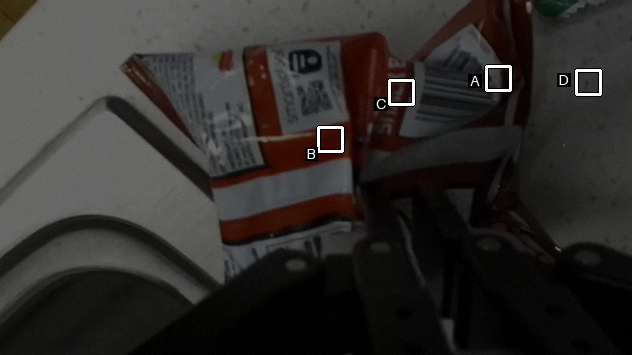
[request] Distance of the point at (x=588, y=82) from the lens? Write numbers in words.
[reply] Two hundred thirty-five millimetres.
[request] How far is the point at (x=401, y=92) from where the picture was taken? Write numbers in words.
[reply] One hundred seventy-eight millimetres.
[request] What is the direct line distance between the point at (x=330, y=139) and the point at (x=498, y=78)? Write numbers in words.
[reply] Fifty-four millimetres.
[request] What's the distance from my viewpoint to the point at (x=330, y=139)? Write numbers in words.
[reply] One hundred eighty-one millimetres.
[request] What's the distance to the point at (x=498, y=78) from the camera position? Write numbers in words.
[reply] One hundred eighty millimetres.
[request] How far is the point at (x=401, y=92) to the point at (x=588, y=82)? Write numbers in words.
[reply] Ninety-nine millimetres.
